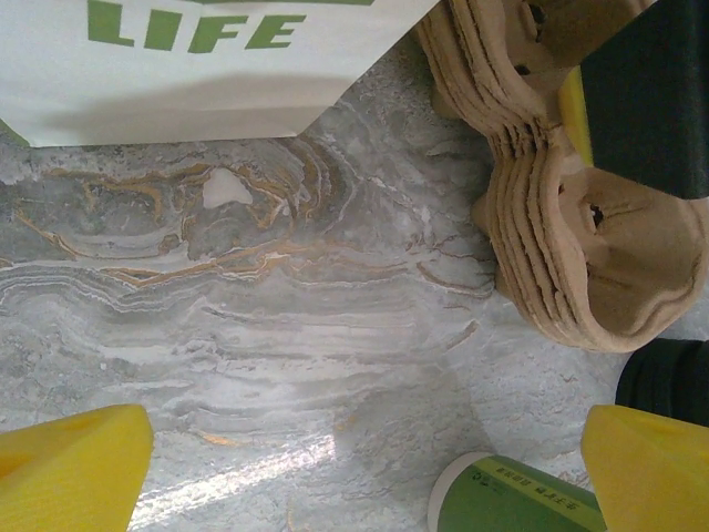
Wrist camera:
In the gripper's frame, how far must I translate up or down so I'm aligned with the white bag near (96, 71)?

6.9 centimeters up

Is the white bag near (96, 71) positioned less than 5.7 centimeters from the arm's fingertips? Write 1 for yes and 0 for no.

0

